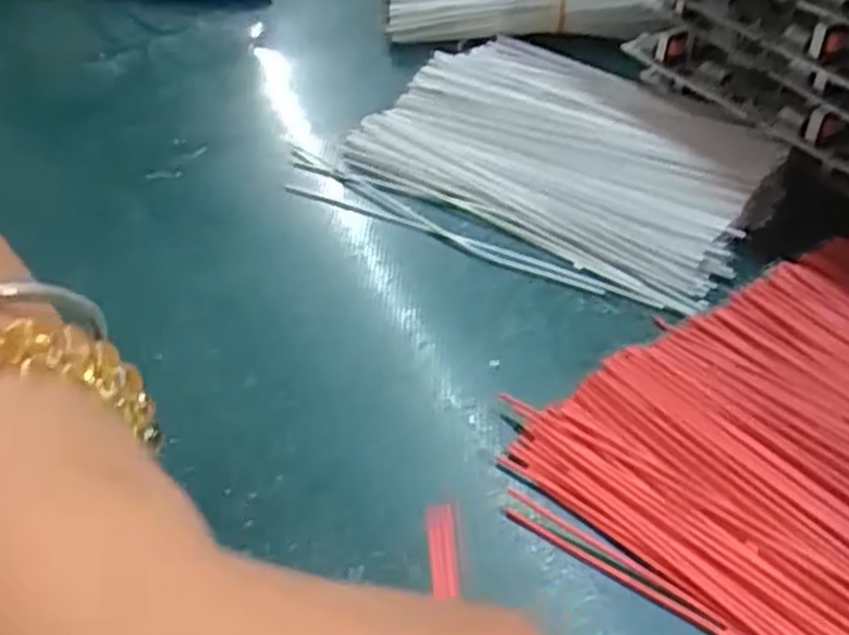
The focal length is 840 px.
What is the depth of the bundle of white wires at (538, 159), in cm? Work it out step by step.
Endpoints: (292, 149), (707, 303)
Physical size ≈ 15.6 cm
Size in pixels = sqrt((707 - 292)^2 + (303 - 149)^2) = 443 px
Distance from the camera = focal length * physical size / size in pixels = 840 * 15.6 / 443 = 29.6 cm
